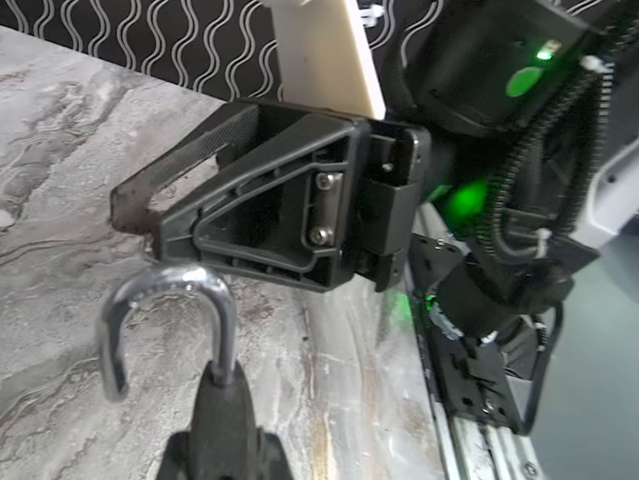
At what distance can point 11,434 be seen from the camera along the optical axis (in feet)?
0.791

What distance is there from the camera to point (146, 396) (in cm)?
29.5

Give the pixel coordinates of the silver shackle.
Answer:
[165, 322]

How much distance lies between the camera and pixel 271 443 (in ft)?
0.293

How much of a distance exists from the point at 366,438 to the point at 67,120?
16.46 inches

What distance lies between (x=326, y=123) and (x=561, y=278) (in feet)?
0.896

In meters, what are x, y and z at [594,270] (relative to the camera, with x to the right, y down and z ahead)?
(0.352, 0.035, 0.662)

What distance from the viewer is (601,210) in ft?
1.127

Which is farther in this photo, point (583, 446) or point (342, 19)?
point (583, 446)

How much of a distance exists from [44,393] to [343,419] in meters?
0.225

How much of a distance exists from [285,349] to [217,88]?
0.405 metres

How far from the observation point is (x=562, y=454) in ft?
1.414

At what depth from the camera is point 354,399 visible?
37.3 cm

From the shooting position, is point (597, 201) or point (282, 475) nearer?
point (282, 475)

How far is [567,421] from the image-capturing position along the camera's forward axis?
45.9 cm

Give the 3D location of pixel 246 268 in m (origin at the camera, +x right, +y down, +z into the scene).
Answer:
(-0.029, 0.010, 0.162)

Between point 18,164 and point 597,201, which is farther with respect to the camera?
point 18,164

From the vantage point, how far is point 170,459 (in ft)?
0.268
